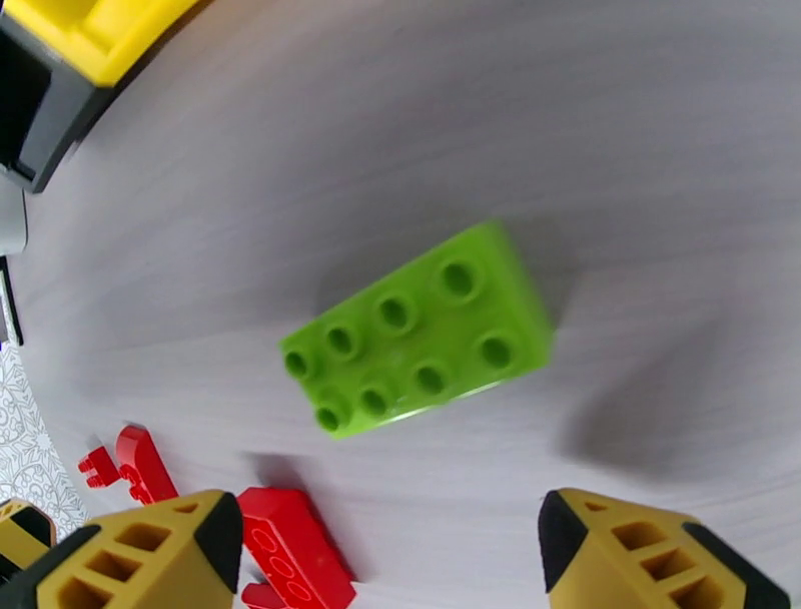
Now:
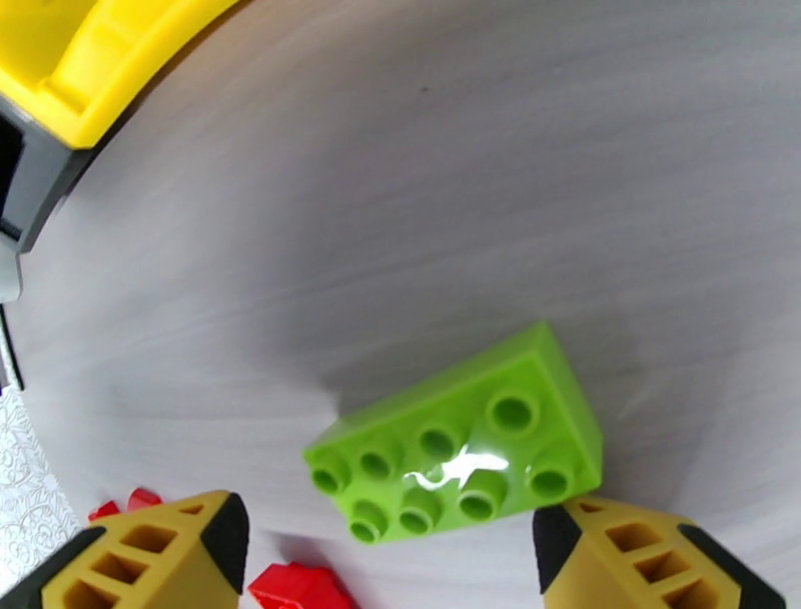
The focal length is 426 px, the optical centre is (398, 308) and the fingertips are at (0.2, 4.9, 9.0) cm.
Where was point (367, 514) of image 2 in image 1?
[333, 398]
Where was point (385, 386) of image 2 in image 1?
[356, 285]
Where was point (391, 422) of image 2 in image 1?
[355, 299]
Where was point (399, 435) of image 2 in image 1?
[362, 312]
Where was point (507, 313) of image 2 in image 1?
[462, 212]
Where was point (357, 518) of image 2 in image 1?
[323, 403]
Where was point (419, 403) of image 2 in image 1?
[379, 278]
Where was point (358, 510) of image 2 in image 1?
[325, 395]
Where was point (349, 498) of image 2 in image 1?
[317, 386]
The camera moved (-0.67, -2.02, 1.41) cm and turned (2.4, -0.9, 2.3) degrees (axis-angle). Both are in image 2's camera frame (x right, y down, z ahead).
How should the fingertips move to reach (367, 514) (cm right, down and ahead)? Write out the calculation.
Match in image 1: (333, 398)
Lens distortion: too large to triangulate
Depth by eye ≈ 8.9 cm
Right of the camera ≈ -0.7 cm
Down from the camera ≈ 4.7 cm
From the fingertips = (right, down, depth) − fingertips = (-0.7, 4.7, 8.9) − (0.2, 4.9, 9.0) = (-0.9, -0.2, -0.1) cm
Would closing now pinch that exact spot? yes
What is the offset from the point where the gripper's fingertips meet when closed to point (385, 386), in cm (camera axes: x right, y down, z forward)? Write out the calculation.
Match in image 1: (356, 285)
Lens distortion: small
Without the rotation = (356, 285) rotated by (-2.4, 0.9, -2.3) degrees = (362, 304)
Disparity in y = 304 − 386 = -82 px
Pixels from centre = 304 − 308 = -4 px
Depth = (focal length × move down − pixels from centre × move ahead) ÷ disparity = (426 × (-2.02) − (-4) × 1.41) ÷ (-82) = (-860.52 − (-5.64)) ÷ (-82) = -854.88 ÷ (-82) = 10.4 cm
Right of the camera = (x − centre x) × depth ÷ focal length = (385 − 398) × 10.4 ÷ 426 = -0.3 cm
Down from the camera = (y − centre y) × depth ÷ focal length = (386 − 308) × 10.4 ÷ 426 = 1.9 cm
From the fingertips = (right, down, depth) − fingertips = (-0.3, 1.9, 10.4) − (0.2, 4.9, 9.0) = (-0.5, -3.0, 1.4) cm
Would closing now pinch that exact spot? no
